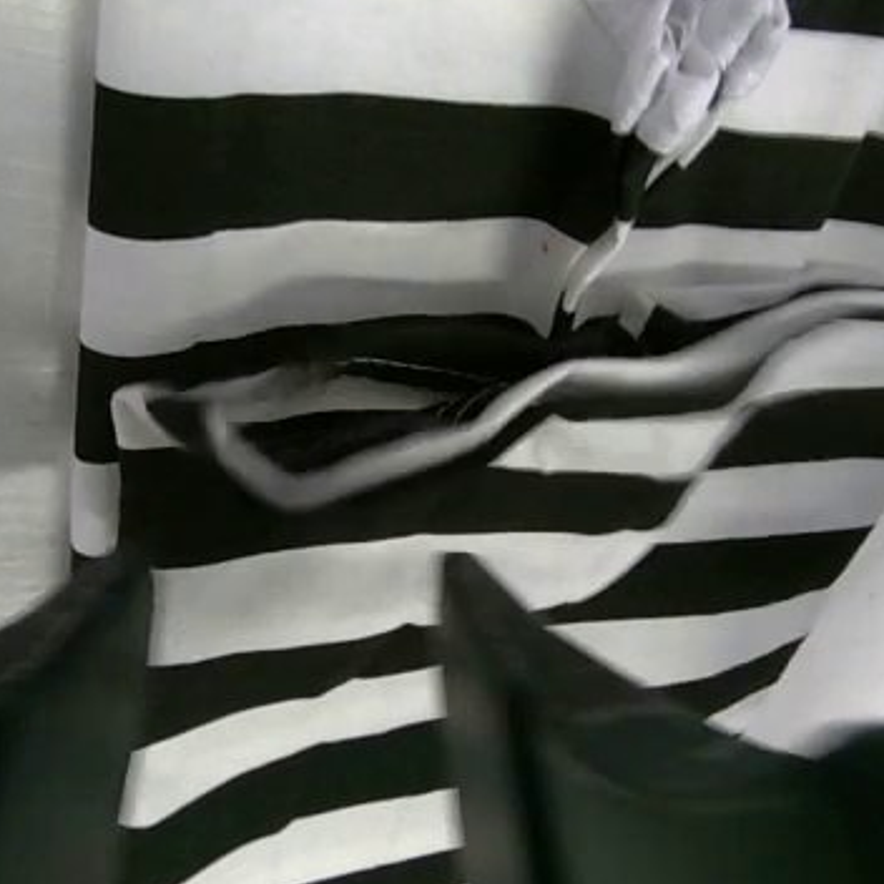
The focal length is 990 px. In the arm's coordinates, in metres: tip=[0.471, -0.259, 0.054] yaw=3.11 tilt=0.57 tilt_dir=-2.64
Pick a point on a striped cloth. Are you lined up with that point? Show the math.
Striped cloth: pixel (355, 136)
Where the gripper would land: (248, 516)
Offset right in the image ≈ 0.028 m
Offset up in the image ≈ 0.054 m
Image right, in the arm's axes = (cos(yaw), sin(yaw)) = (cos(3.11), sin(3.11)) = (-1.000, 0.032)
Image up, in the arm's axes = (-sin(yaw), cos(yaw)) = (-0.032, -1.000)
Move = offset right * image right + offset up * image up = 0.028 * (-1.000, 0.032) + 0.054 * (-0.032, -1.000) = (-0.030, -0.053) m
New position = tip + move = (0.471, -0.259) + (-0.030, -0.053) = (0.441, -0.312) m
Distance to move = sqrt((-0.030)^2 + (-0.053)^2) = 0.061 m
Lined up (within 0.02 m)? 0.061 >= 0.02, so no
